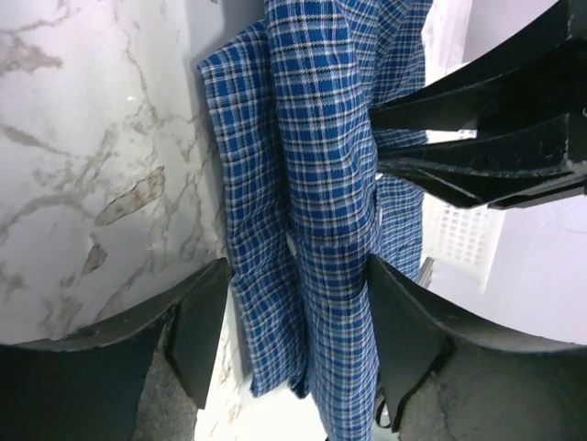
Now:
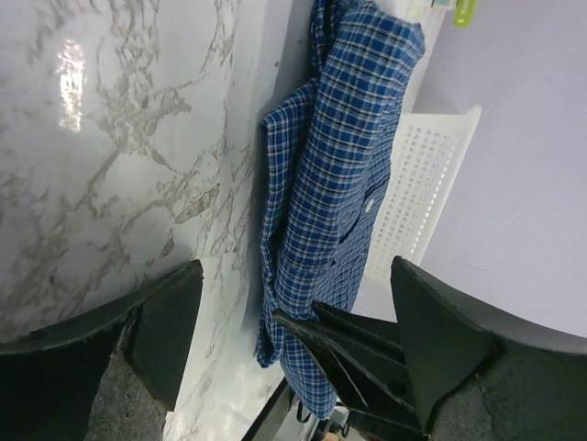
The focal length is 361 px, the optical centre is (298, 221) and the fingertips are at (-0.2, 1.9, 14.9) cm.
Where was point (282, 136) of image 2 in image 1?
[229, 84]
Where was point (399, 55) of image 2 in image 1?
out of view
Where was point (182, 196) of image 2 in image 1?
[94, 188]
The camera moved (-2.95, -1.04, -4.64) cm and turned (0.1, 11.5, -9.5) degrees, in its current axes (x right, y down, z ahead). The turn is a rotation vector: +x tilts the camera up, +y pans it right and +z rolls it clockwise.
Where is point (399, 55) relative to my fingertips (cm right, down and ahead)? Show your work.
Match in image 1: out of view, so can't triangulate
Estimated depth ~ 14.7 cm
Right of the camera = (x - centre x) * depth / focal length = (399 - 298) * 14.7 / 361 = 4.1 cm
Down from the camera = (y - centre y) * depth / focal length = (55 - 221) * 14.7 / 361 = -6.8 cm
From the fingertips = (right, down, depth) - fingertips = (4.1, -6.8, 14.7) - (-0.2, 1.9, 14.9) = (4.3, -8.7, -0.2) cm
Between the fingers? no
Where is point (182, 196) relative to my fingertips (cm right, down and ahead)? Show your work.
Match in image 1: (94, 188)
Lens distortion: small
Corrected for the turn = (94, 188) rotated by (-0.1, -11.5, 9.5) degrees = (-5, 139)
Shift in x = -5 - 182 = -187 px
Pixels from centre = -5 - 298 = -303 px
Depth = (focal length * move right - pixels from centre * move ahead) / shift = (361 * (-2.95) - (-303) * (-4.64)) / (-187) = (-1064.95 - 1405.92) / (-187) = -2470.87 / (-187) = 13.2 cm
Right of the camera = (x - centre x) * depth / focal length = (182 - 298) * 13.2 / 361 = -4.2 cm
Down from the camera = (y - centre y) * depth / focal length = (196 - 221) * 13.2 / 361 = -0.9 cm
From the fingertips = (right, down, depth) - fingertips = (-4.2, -0.9, 13.2) - (-0.2, 1.9, 14.9) = (-4.0, -2.8, -1.7) cm
Between the fingers? no
